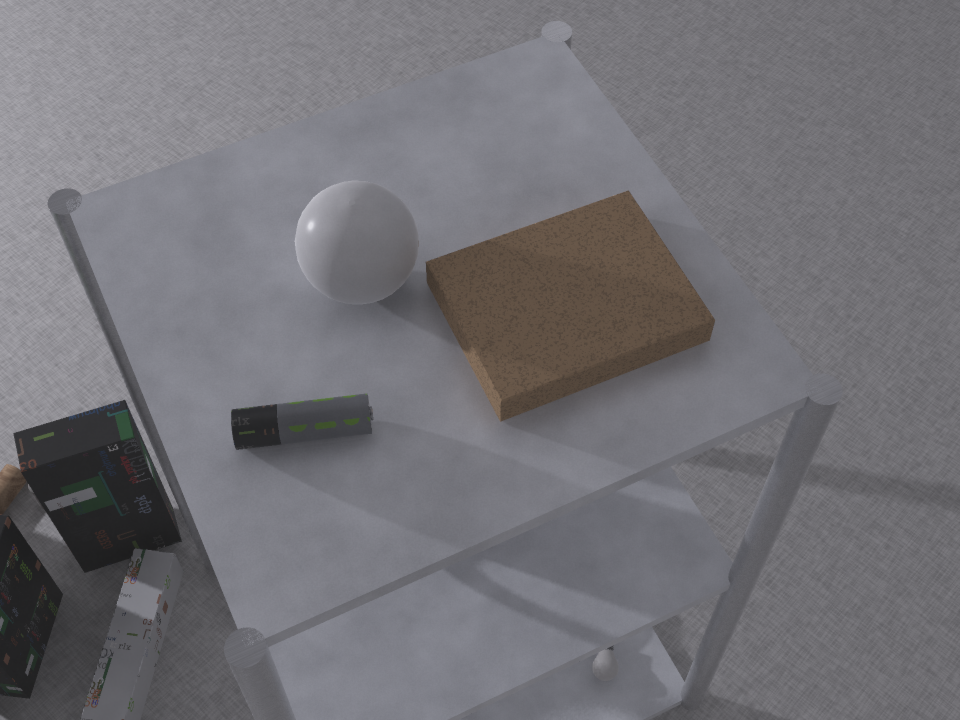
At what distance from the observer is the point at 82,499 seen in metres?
1.071

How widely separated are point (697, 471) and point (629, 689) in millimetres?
233

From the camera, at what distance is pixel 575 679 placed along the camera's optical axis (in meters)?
1.106

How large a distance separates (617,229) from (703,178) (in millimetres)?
751

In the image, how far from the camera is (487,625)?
0.871 m

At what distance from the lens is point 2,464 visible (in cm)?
123.3

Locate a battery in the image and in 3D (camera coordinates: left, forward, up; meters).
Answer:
(301, 421), at (0.090, 0.648, -0.031)

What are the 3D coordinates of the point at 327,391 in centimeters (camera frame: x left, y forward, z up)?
(8.1, 68.0, -1.7)

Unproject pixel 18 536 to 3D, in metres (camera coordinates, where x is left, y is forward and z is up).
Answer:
(0.378, 1.048, -0.144)

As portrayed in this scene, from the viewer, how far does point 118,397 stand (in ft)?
4.182

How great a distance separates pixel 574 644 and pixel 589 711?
253mm

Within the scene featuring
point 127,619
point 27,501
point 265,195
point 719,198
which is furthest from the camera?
point 719,198

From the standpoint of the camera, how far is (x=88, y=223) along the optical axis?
2.436ft

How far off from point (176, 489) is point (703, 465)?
0.501 meters

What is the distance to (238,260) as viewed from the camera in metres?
0.728

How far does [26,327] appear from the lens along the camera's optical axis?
4.332ft

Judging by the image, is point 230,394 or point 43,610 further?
point 43,610

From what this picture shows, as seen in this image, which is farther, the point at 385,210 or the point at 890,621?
the point at 890,621
